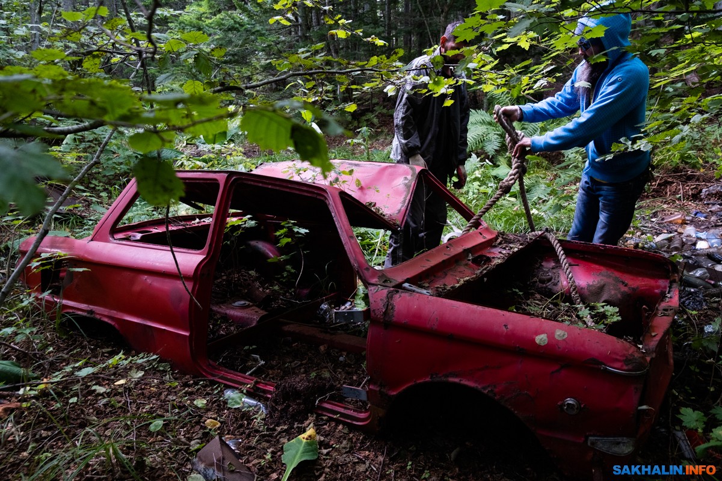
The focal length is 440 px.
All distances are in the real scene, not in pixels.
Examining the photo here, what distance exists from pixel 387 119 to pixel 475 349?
1256 centimetres

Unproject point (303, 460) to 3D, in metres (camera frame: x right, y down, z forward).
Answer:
(-0.29, 1.12, 2.22)

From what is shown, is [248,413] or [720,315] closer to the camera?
[248,413]

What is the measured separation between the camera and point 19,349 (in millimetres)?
2711

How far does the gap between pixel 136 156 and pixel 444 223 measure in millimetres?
3700

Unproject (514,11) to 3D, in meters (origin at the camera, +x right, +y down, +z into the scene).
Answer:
(0.74, -1.11, 2.10)

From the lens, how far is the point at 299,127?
3.39ft

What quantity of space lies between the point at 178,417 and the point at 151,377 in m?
0.45

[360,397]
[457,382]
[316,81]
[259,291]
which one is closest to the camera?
[457,382]

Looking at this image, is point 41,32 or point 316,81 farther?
point 41,32

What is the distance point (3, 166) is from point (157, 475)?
6.26 feet

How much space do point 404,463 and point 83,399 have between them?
2005 mm

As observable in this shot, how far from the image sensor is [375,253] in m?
4.86

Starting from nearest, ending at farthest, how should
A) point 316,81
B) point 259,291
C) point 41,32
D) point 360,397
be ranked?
point 360,397 → point 316,81 → point 259,291 → point 41,32

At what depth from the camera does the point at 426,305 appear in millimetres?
2225

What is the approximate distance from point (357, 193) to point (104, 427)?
231 cm

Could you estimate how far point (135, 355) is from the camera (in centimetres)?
312

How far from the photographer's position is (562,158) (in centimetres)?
870

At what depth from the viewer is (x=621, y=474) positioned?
1897 mm

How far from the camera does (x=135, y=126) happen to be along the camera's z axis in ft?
3.41

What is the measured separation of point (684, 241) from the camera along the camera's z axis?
509cm

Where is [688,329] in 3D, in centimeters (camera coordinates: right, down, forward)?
(250, 68, 333)

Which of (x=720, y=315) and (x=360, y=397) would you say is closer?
(x=360, y=397)
